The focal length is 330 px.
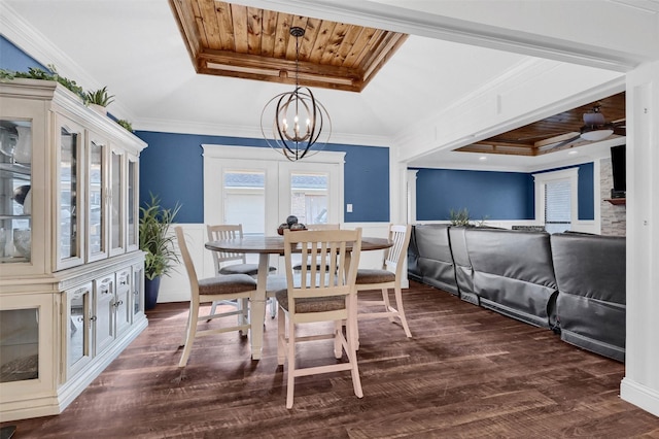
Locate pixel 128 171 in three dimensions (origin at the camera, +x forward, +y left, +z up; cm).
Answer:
(307, 186, 44)

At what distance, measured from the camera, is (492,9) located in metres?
1.54

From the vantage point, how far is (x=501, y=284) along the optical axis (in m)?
3.57

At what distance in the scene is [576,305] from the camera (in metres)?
2.75

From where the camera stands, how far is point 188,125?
437 centimetres

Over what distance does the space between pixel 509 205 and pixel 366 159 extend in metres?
4.52

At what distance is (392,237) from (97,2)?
10.0 ft

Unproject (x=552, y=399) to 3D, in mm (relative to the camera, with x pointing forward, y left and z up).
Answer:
(1971, -1325, -1068)

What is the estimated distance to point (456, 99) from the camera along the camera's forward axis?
3.50 m

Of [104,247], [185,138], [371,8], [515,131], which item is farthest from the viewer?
[515,131]

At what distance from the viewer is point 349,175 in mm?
4973

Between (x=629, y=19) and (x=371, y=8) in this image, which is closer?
(x=371, y=8)

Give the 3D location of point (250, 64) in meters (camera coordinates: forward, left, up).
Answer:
(3.49, 0.83, 1.63)

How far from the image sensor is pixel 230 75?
11.7 feet

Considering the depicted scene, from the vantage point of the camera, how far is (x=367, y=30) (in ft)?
9.66

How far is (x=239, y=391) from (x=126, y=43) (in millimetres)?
2894

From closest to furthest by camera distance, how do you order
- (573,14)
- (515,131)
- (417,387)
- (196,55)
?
1. (573,14)
2. (417,387)
3. (196,55)
4. (515,131)

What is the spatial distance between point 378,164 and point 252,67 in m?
2.35

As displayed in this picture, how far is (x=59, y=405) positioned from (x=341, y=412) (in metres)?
1.59

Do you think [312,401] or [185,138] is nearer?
[312,401]

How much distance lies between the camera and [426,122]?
4164 mm

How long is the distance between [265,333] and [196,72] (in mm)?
2732

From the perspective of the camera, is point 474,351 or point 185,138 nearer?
point 474,351
